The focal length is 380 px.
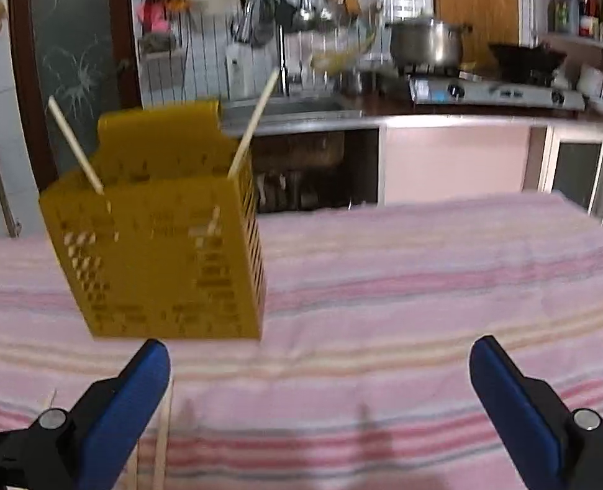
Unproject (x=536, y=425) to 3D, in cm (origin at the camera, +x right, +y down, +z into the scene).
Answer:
(5.1, 4.1, 6.6)

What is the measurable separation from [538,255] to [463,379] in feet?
0.603

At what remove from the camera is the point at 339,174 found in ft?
4.162

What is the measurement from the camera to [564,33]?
120.0 centimetres

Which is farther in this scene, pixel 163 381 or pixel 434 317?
pixel 434 317

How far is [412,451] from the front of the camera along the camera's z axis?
186 millimetres

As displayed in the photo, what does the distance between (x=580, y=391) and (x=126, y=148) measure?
38.5 cm

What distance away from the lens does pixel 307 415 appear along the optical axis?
21.6cm

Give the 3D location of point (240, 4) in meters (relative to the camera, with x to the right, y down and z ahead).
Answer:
(-0.232, -0.864, 1.175)

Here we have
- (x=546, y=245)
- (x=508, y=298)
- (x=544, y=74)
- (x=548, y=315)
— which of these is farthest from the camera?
(x=544, y=74)

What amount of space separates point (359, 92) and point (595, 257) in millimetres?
1160

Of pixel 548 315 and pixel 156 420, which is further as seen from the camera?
pixel 548 315

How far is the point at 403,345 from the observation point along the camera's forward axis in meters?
0.259

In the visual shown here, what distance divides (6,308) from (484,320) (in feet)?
1.480

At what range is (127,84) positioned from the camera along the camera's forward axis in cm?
135.3

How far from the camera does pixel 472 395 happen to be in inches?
8.36

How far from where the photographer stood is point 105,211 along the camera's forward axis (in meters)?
0.229

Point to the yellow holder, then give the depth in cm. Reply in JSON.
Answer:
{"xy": [167, 249], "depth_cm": 24.4}
